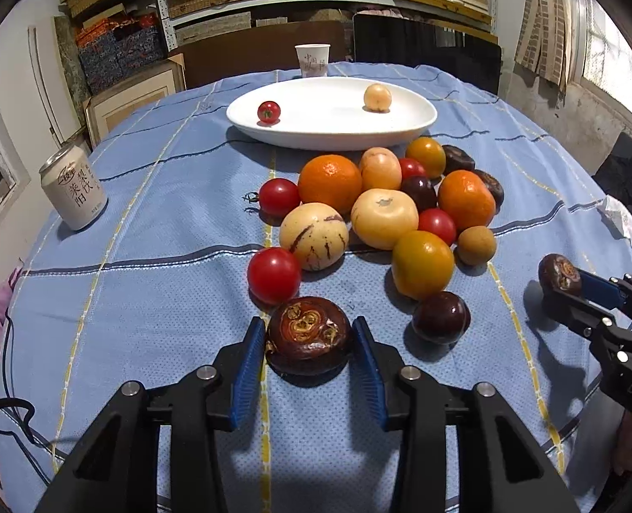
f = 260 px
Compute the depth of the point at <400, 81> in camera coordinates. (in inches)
Estimated at 18.3 inches.
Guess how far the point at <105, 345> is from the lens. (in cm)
Close to 12.5 centimeters.
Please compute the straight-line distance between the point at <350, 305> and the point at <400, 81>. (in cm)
55.5 centimeters or so.
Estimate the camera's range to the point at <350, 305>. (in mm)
About 144 millimeters.
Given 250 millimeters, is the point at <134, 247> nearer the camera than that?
Yep.
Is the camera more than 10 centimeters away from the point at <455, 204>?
Yep.
